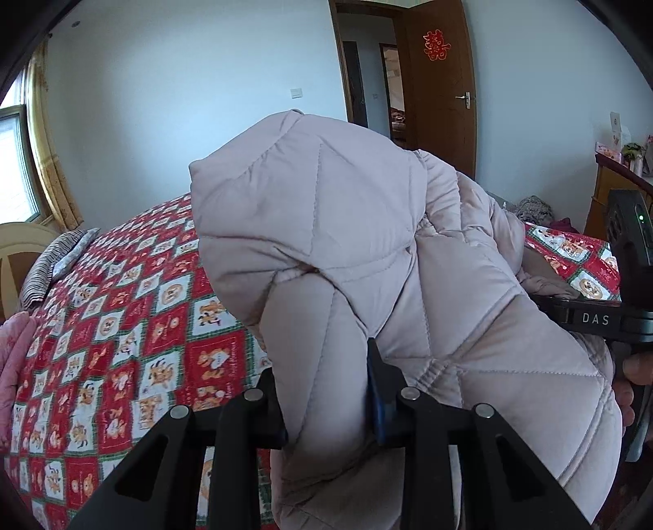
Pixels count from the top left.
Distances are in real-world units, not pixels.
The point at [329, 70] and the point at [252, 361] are two hundred thirty-four centimetres apart.
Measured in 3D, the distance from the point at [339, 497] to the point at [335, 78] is two hundred forty-six centimetres.
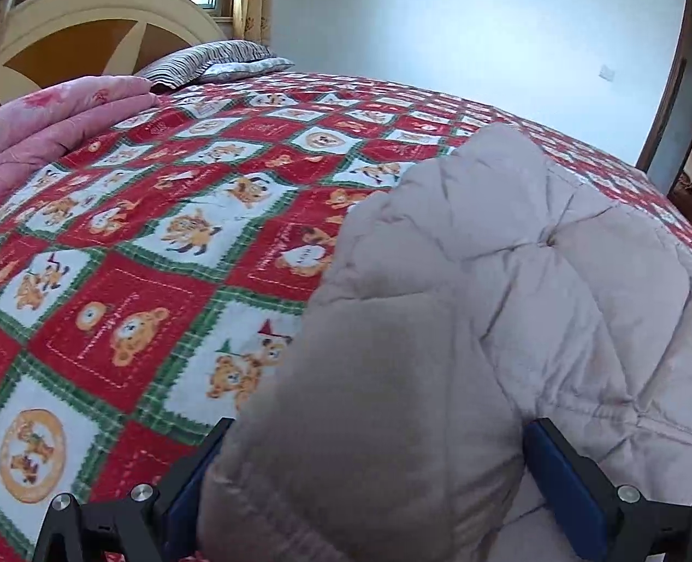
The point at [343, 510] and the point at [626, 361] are twelve centimetres apart.
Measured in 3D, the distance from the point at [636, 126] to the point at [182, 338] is two hundred fifty-one centimetres.
